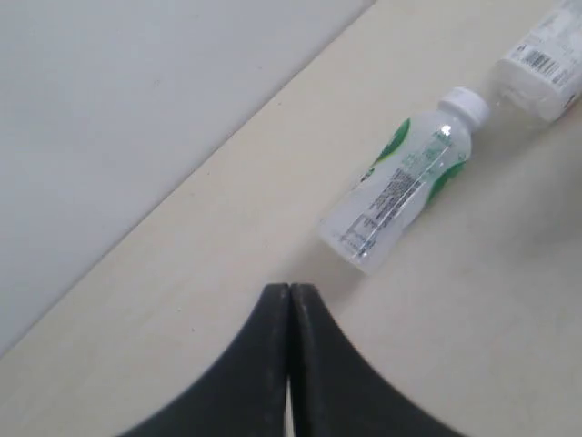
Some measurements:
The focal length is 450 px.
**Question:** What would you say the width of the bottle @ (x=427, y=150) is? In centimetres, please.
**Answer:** 5.5 centimetres

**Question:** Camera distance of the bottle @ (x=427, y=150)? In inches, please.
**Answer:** 14.1 inches

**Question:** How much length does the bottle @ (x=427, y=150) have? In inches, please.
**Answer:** 6.7 inches

